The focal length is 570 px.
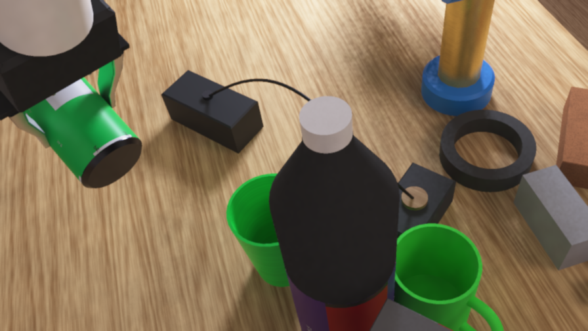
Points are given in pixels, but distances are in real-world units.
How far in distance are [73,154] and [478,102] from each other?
47.1cm

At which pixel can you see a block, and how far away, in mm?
[554,215], 558 mm

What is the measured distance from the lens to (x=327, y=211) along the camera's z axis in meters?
0.344

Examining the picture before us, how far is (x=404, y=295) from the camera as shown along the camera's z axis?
1.588 ft

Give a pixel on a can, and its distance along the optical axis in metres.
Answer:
(87, 134), 0.501 metres

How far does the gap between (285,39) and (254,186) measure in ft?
1.164

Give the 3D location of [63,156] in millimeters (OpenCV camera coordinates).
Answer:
(-208, -8, 512)

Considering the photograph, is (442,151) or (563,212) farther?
(442,151)

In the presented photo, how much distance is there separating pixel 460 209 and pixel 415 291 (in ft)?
0.381

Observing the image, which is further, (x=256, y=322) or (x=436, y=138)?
(x=436, y=138)

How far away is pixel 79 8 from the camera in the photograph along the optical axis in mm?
384

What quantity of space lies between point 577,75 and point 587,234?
0.923 feet

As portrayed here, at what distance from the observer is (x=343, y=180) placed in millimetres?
336

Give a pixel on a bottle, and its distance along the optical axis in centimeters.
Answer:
(336, 222), 34.6 centimeters

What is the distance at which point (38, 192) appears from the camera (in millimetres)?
719

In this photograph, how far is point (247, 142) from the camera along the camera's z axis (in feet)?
2.376

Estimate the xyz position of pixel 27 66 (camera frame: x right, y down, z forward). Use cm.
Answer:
(-19.1, -7.1, 40.6)

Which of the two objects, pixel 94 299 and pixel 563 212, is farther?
pixel 94 299

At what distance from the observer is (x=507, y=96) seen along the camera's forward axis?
72.9 cm

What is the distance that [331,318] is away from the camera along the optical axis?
1.440 ft
